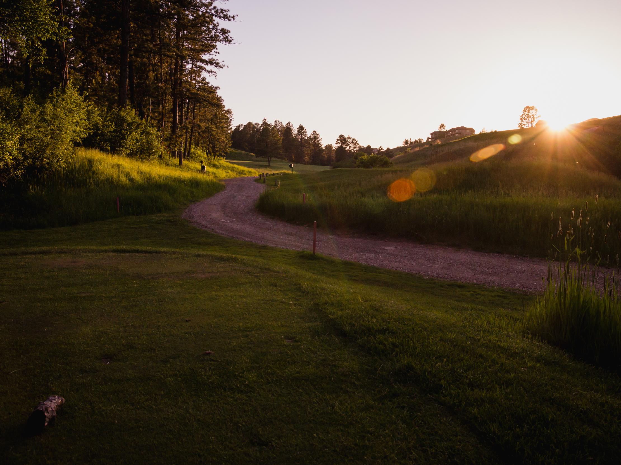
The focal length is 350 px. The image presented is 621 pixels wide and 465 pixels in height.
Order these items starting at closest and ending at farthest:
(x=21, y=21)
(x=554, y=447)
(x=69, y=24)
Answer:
(x=554, y=447), (x=21, y=21), (x=69, y=24)

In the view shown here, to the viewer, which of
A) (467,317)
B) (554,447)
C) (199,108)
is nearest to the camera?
(554,447)

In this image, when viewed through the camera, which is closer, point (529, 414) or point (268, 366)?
point (529, 414)

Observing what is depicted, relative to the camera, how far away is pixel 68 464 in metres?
2.28

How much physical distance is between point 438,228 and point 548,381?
41.9 feet

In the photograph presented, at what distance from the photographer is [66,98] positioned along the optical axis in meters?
20.7

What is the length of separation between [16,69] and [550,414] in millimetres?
51087

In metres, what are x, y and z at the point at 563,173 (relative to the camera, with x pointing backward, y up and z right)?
(-25.29, 4.20, 18.10)

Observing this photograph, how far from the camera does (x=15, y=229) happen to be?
14323 mm

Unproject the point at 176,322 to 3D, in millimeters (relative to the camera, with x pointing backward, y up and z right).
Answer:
(-4678, -1212, -1807)

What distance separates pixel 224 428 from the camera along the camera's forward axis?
2.71 m

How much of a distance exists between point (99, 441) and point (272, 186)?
34.2 metres

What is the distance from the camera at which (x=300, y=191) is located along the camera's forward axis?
30177mm

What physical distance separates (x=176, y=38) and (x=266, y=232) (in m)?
30.1

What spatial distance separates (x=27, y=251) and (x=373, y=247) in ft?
38.0

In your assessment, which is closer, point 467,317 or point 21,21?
point 467,317

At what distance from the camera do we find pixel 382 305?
5.68 meters

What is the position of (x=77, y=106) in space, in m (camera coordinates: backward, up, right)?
(-21.24, 7.74, -14.35)

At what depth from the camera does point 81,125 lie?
2106 centimetres

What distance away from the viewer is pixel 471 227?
49.4 ft

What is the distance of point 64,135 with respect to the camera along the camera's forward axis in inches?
744

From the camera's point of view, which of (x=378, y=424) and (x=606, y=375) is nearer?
(x=378, y=424)

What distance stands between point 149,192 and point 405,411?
21.3 meters
